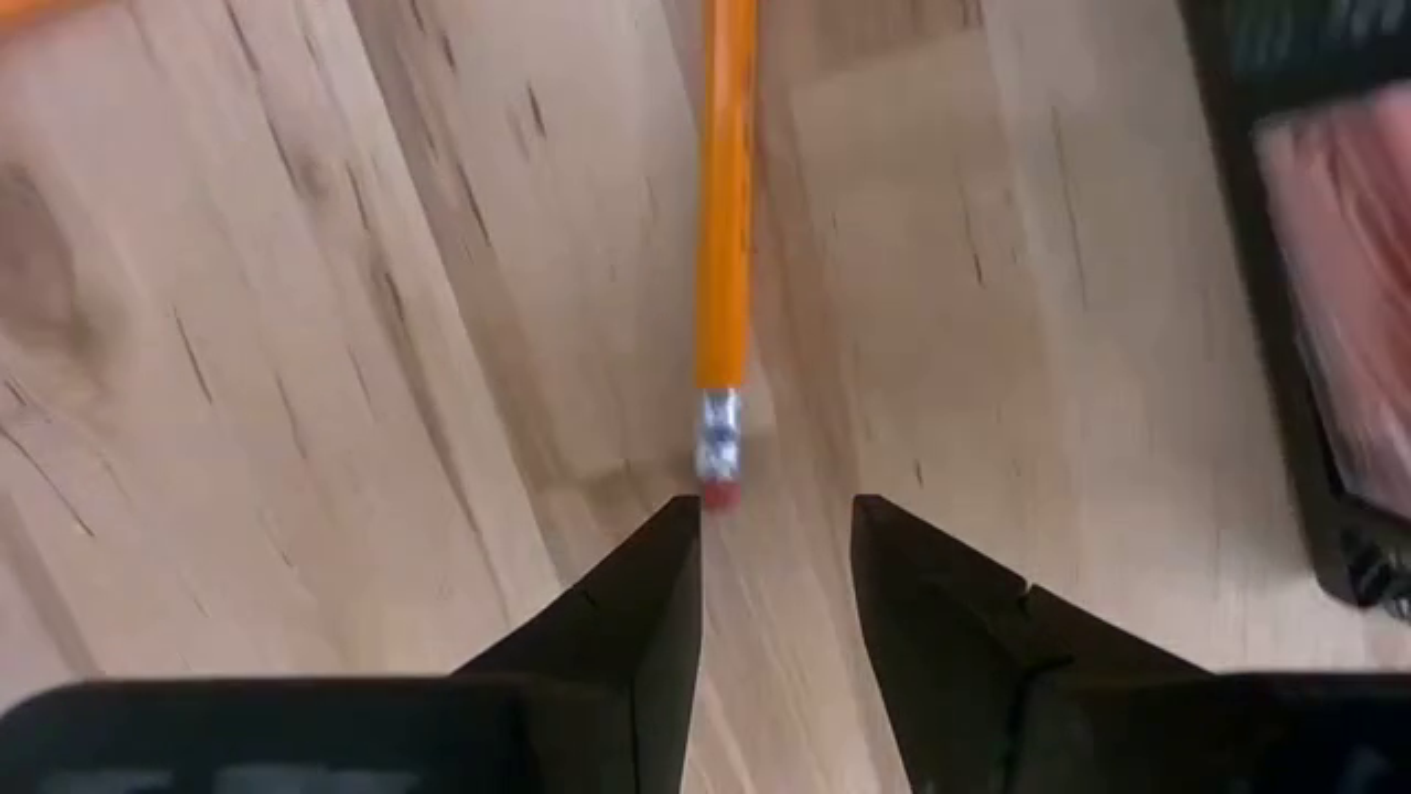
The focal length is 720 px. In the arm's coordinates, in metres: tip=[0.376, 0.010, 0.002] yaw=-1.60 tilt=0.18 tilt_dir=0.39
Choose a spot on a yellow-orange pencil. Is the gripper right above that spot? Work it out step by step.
Yellow-orange pencil: at (728, 120)
Spot straight below the gripper: (787, 499)
Gap right in the image ≈ -0.010 m
Gap up in the image ≈ 0.059 m
Image right, in the arm's axes = (cos(yaw), sin(yaw)) = (cos(-1.60), sin(-1.60)) = (-0.029, -1.000)
Image up, in the arm's axes = (-sin(yaw), cos(yaw)) = (1.000, -0.029)
Move = gap right × image right + gap up × image up = -0.010 × (-0.029, -1.000) + 0.059 × (1.000, -0.029) = (0.059, 0.008) m
Goal = tip + move = (0.376, 0.010) + (0.059, 0.008) = (0.435, 0.018) m
Distance to move = √(0.059² + 0.008²) = 0.060 m
Lined up (within 0.02 m)? 0.060 ≥ 0.02, so no
